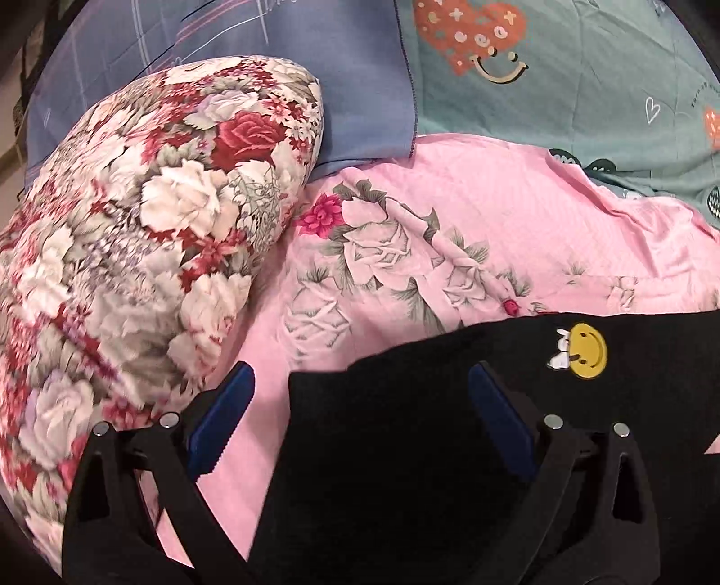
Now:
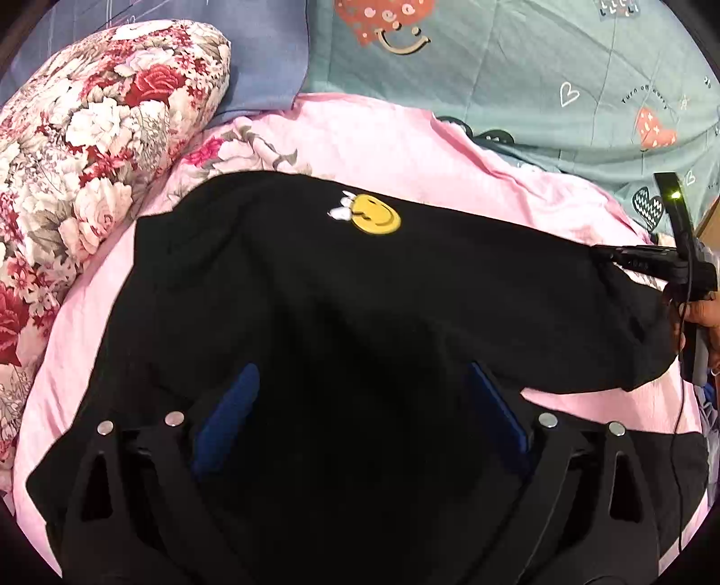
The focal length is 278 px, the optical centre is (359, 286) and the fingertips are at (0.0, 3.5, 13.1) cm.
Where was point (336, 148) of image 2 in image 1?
[472, 203]
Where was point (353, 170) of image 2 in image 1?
[500, 230]
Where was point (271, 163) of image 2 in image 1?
[420, 233]
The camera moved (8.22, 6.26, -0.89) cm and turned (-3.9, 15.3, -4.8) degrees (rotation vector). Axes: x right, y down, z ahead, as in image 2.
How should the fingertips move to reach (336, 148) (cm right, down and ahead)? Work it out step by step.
In image 1: (472, 203)
Lens distortion: too large to triangulate
Depth by eye ≈ 29.8 cm
Right of the camera ≈ -2.7 cm
Down from the camera ≈ -16.3 cm
Offset = (right, down, depth) − fingertips = (-2.7, -16.3, 29.8) − (0.0, 3.5, 13.1) = (-2.7, -19.8, 16.7) cm
Between the fingers? no
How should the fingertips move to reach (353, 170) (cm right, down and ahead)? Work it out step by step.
In image 1: (500, 230)
Lens distortion: too large to triangulate
Depth by eye ≈ 27.6 cm
Right of the camera ≈ -0.6 cm
Down from the camera ≈ -12.3 cm
Offset = (right, down, depth) − fingertips = (-0.6, -12.3, 27.6) − (0.0, 3.5, 13.1) = (-0.6, -15.8, 14.5) cm
Between the fingers? no
